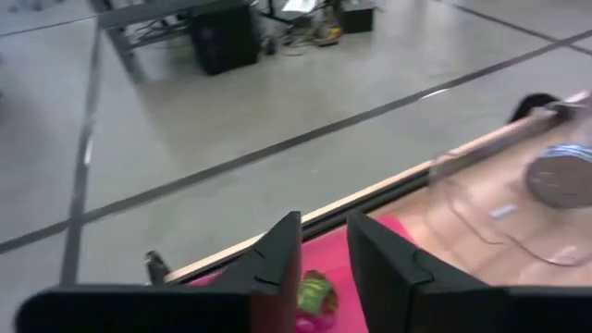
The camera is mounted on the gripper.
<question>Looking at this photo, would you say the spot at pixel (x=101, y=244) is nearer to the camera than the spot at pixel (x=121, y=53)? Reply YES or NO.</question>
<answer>YES</answer>
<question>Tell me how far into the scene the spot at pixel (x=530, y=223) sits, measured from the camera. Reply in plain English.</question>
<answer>Along the camera's viewing axis, the spot at pixel (x=530, y=223) is 0.40 meters out.</answer>
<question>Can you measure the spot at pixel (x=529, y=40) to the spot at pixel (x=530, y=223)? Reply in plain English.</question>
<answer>Measured point to point, the spot at pixel (x=529, y=40) and the spot at pixel (x=530, y=223) are 2.95 meters apart.</answer>
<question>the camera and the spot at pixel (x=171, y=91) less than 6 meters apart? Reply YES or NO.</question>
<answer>YES</answer>
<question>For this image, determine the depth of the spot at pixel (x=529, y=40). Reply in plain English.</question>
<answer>The camera sees the spot at pixel (x=529, y=40) at a depth of 2.54 meters.</answer>
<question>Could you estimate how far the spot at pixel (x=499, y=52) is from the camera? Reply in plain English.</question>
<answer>Seen from the camera, the spot at pixel (x=499, y=52) lies at a depth of 2.43 meters.</answer>
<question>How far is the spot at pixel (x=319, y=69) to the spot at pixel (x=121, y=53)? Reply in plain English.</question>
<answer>The vector from the spot at pixel (x=319, y=69) to the spot at pixel (x=121, y=53) has a length of 1.64 meters.</answer>
